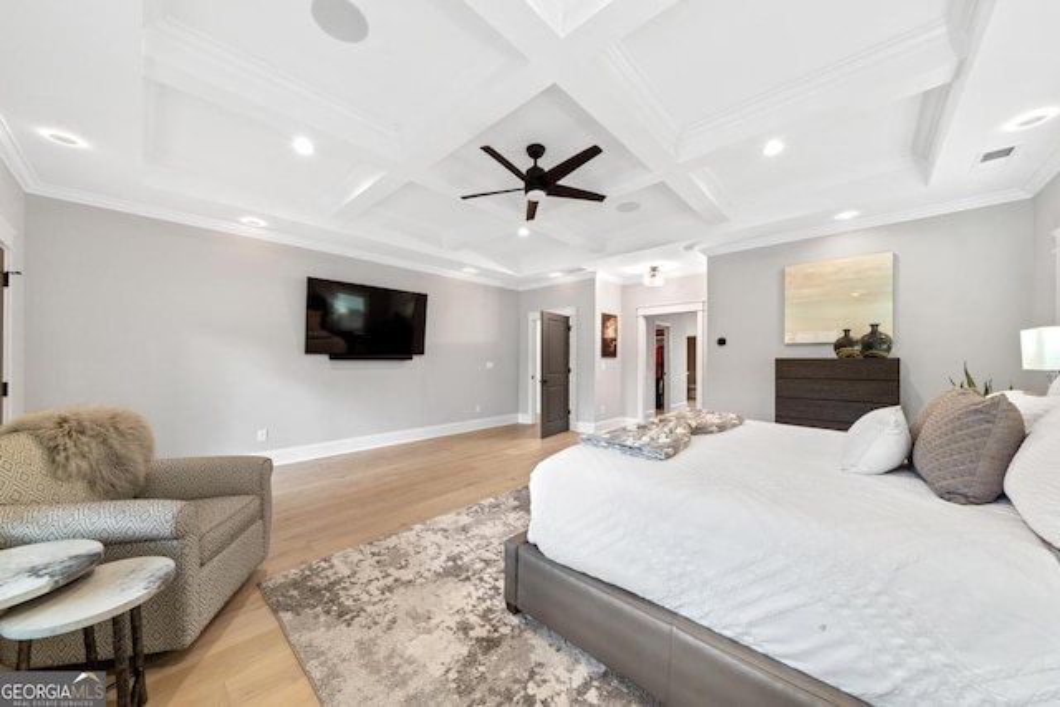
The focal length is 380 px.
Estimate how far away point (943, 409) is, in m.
1.687
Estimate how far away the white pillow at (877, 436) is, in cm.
151.1
